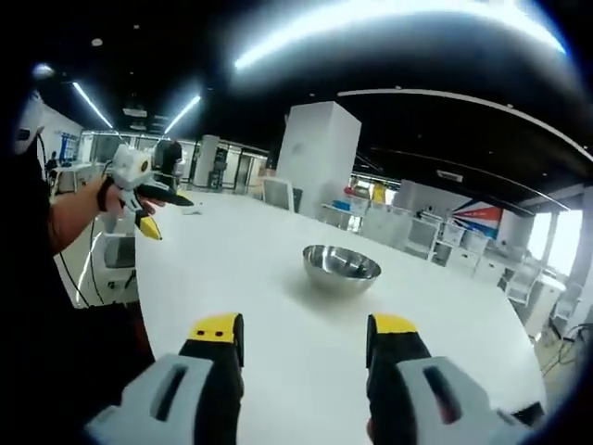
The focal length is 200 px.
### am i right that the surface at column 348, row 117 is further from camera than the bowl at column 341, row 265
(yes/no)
Yes

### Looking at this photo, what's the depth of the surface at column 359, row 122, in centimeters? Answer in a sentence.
The surface at column 359, row 122 sits 359.9 cm from the camera.

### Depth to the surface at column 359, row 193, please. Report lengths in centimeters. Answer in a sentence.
The depth of the surface at column 359, row 193 is 268.9 cm.

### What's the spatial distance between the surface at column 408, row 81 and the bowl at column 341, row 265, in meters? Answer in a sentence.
The 3D distance between the surface at column 408, row 81 and the bowl at column 341, row 265 comes to 2.850 m.

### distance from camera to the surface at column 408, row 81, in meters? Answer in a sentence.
The distance from the camera to the surface at column 408, row 81 is 1.913 m.

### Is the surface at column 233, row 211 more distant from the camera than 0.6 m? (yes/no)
Yes

